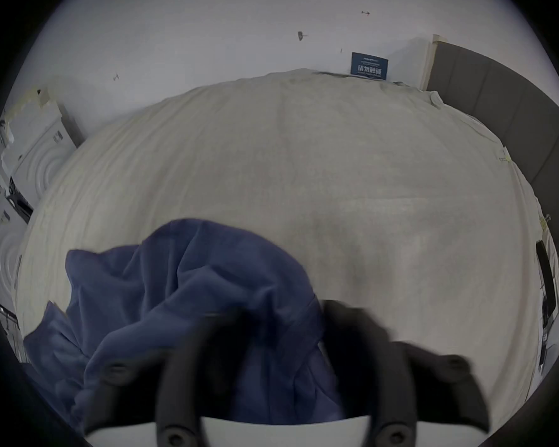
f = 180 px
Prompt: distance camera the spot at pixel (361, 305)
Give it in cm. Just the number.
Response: 10.3

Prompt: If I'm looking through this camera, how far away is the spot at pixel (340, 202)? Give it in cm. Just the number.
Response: 14.9

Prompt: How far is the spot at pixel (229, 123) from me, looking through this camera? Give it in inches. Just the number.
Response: 10.1

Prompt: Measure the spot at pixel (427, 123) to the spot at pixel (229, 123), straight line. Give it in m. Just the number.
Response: 0.383

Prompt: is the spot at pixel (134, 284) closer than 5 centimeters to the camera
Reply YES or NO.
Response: NO

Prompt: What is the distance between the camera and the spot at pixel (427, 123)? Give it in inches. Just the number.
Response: 9.5

